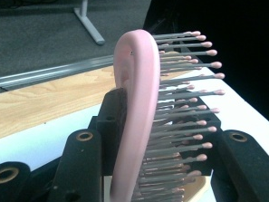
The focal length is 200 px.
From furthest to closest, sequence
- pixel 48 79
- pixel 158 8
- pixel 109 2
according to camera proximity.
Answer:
pixel 109 2
pixel 158 8
pixel 48 79

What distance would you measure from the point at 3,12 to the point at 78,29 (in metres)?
0.563

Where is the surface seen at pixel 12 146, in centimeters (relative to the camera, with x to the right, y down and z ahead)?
(-15.9, 5.9, 25.2)

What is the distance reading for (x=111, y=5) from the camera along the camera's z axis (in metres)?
1.979

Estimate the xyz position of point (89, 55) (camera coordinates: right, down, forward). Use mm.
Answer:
(-321, -321, 1382)

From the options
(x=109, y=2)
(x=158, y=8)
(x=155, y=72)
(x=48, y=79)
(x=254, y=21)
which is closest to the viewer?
(x=155, y=72)

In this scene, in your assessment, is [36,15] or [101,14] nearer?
[36,15]

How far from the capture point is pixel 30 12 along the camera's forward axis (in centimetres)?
153.7

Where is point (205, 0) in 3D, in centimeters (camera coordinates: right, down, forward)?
(38.0, -54.2, 105.4)

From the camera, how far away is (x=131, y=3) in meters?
2.148

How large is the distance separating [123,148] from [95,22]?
1.804 m

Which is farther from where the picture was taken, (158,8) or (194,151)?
(158,8)

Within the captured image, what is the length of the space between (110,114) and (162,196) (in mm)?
42

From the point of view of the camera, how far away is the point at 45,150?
0.856 ft

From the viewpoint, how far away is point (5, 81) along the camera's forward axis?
106.1 cm

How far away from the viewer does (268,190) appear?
0.163 feet

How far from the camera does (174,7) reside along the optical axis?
4.209ft

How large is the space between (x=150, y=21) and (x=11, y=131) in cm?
130.0

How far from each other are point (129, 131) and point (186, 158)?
0.033 m

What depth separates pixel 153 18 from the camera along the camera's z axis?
1.372m

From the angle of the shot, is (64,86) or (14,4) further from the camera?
(14,4)

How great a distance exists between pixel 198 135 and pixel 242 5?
97.4 centimetres

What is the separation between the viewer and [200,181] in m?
0.174
